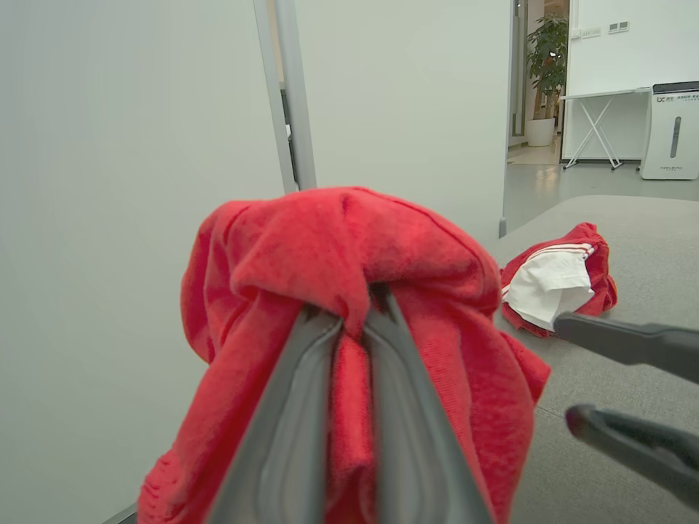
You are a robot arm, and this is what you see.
Question: Work out how far the spot at x=122, y=54 is from the camera's viewpoint. In mm, please.
Answer: 476

Question: Not the pixel distance, the real one: how far is the spot at x=42, y=268 from the spot at x=250, y=126 (mm)?
Answer: 394

Question: At what distance from the camera does the spot at x=526, y=495 appear (mm)?
Answer: 424

